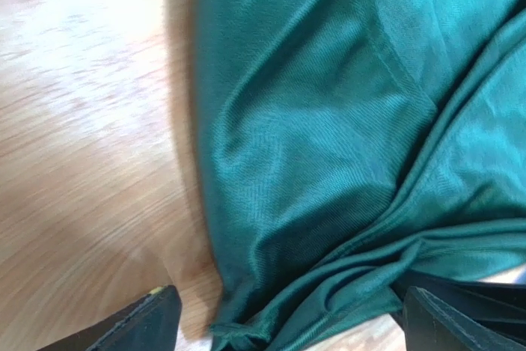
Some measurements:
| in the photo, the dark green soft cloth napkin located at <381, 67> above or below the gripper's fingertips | above |
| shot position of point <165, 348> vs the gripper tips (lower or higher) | lower |
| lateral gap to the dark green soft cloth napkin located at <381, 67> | right 0.034 metres |
